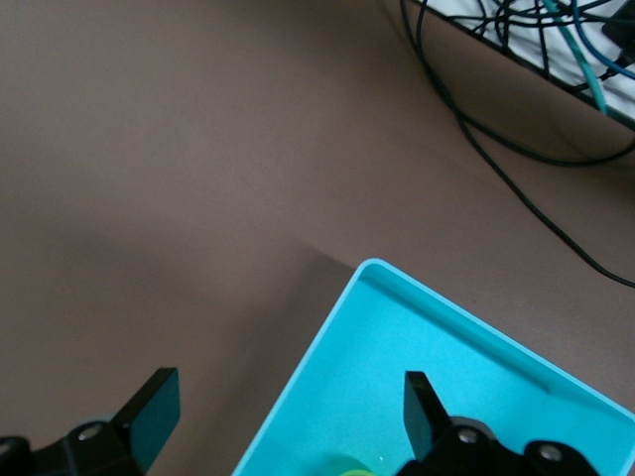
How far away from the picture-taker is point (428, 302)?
1.168 feet

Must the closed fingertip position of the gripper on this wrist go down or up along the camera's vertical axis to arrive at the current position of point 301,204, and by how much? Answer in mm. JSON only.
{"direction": "up", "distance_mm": 96}

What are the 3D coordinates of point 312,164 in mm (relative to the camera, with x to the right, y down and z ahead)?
(-8, -79, 404)

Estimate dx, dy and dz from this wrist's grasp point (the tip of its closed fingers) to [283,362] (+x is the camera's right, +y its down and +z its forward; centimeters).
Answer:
(-2.6, 6.4, 22.1)

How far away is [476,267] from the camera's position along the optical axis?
15.38 inches

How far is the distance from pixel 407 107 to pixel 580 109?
7.26 inches

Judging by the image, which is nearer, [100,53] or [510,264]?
[510,264]

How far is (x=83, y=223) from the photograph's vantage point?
1.319 feet

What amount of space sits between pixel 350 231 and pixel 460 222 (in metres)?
0.114

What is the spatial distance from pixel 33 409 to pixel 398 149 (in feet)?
1.507

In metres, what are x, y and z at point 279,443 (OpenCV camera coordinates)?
(-0.040, 0.201, 0.375)

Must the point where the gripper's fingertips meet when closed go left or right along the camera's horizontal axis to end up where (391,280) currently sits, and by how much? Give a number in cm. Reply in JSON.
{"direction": "right", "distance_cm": 7.5}

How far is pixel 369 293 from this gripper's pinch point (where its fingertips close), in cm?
23.2

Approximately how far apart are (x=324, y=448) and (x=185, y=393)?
0.150 m

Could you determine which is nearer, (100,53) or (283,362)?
(283,362)

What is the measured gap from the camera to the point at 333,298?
390 mm

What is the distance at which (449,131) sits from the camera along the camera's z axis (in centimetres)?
40.5

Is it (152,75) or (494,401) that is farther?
(152,75)

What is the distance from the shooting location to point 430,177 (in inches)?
15.78

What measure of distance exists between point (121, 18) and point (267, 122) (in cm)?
20.5

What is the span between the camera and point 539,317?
38.4 cm

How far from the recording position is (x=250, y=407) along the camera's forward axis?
381 mm

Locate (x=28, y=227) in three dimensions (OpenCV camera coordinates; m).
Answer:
(-0.309, -0.013, 0.403)

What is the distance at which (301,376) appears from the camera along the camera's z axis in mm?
381

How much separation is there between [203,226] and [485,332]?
0.939ft
